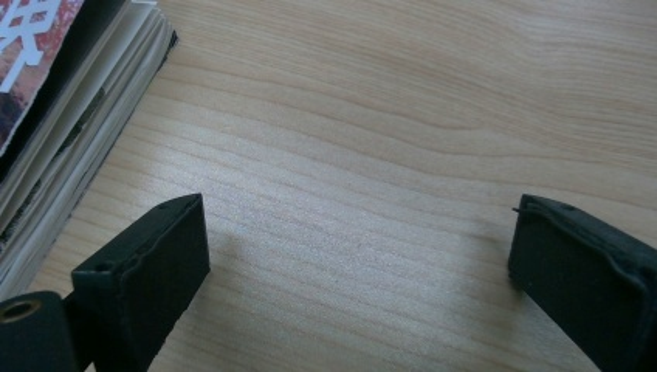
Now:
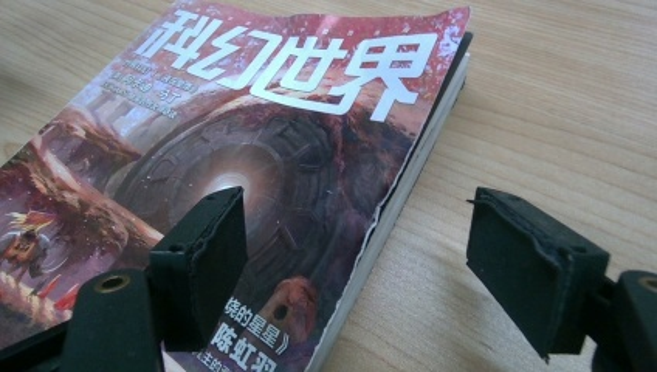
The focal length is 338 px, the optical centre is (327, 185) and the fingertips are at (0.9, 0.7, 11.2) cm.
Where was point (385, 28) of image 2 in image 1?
out of view
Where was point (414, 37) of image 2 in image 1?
out of view
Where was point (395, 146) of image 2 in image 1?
[9, 122]
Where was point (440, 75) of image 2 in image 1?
[65, 25]
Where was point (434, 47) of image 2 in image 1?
out of view
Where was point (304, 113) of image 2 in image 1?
out of view
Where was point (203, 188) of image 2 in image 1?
out of view
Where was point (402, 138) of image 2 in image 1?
[16, 111]
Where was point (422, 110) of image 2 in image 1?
[41, 73]
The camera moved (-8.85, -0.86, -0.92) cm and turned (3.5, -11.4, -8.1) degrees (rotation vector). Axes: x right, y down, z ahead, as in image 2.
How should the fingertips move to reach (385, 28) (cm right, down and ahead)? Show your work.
Match in image 1: out of view, so can't triangulate
Estimated depth ≈ 14.6 cm
Right of the camera = (x - centre x) * depth / focal length = (385 - 327) * 14.6 / 338 = 2.5 cm
Down from the camera = (y - centre y) * depth / focal length = (28 - 185) * 14.6 / 338 = -6.8 cm
Offset = (right, down, depth) - fingertips = (2.5, -6.8, 14.6) - (0.9, 0.7, 11.2) = (1.6, -7.5, 3.4) cm
Between the fingers? no
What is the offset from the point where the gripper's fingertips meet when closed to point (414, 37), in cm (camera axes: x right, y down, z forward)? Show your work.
Match in image 1: out of view, so can't triangulate
Estimated depth ≈ 13.5 cm
Right of the camera = (x - centre x) * depth / focal length = (414 - 327) * 13.5 / 338 = 3.5 cm
Down from the camera = (y - centre y) * depth / focal length = (37 - 185) * 13.5 / 338 = -5.9 cm
Offset = (right, down, depth) - fingertips = (3.5, -5.9, 13.5) - (0.9, 0.7, 11.2) = (2.6, -6.6, 2.3) cm
Between the fingers? no
